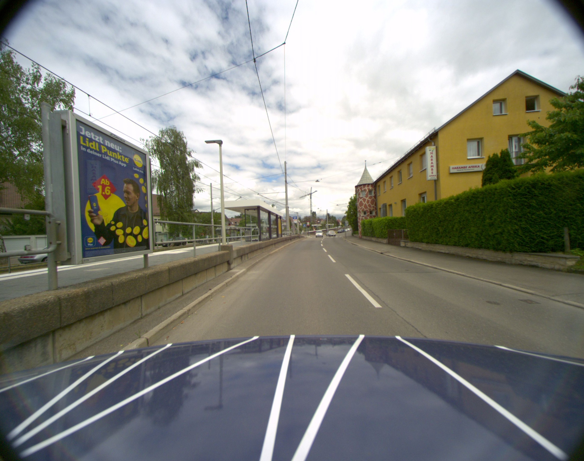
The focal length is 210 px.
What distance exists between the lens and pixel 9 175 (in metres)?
11.4

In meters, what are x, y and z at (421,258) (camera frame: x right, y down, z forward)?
(6.76, 1.36, 10.82)

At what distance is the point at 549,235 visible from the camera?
642cm

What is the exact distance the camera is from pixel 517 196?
6850 millimetres

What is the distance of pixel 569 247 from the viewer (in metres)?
6.14

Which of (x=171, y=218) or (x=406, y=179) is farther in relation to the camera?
(x=171, y=218)

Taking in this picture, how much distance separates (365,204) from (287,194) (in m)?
11.7

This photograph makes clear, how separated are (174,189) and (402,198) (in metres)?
25.5

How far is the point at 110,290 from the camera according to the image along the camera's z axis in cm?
299

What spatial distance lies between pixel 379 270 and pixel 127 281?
8.18 metres

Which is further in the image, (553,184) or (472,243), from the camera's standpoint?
(472,243)

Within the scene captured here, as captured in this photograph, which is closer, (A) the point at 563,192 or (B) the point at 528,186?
(A) the point at 563,192

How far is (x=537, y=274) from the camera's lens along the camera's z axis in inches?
254

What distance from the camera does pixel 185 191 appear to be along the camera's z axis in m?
24.0

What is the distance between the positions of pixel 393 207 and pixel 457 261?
53.1ft

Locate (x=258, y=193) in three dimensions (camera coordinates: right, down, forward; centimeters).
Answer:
(-508, -581, 3049)

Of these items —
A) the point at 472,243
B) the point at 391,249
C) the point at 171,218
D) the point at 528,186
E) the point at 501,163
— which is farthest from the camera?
the point at 171,218

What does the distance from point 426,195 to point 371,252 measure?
753 cm

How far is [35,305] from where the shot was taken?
2413 mm

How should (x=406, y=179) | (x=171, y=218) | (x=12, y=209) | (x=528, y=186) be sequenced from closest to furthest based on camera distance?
(x=528, y=186) → (x=406, y=179) → (x=171, y=218) → (x=12, y=209)

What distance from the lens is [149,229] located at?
12.6ft

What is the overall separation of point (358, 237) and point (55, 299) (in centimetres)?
3497

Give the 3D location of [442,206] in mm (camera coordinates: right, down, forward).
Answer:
(7715, -1365, 10603)
